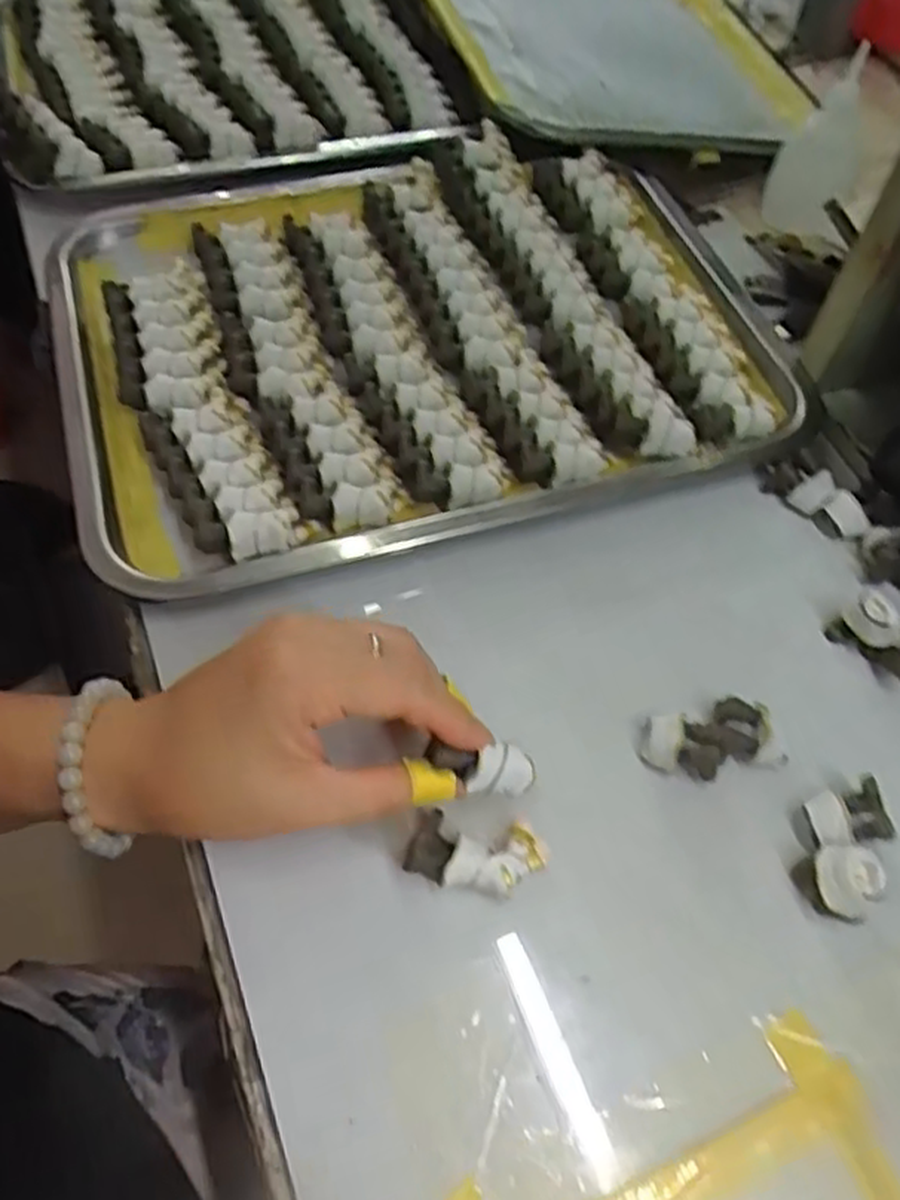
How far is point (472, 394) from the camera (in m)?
0.417
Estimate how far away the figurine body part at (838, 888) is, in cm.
29.2
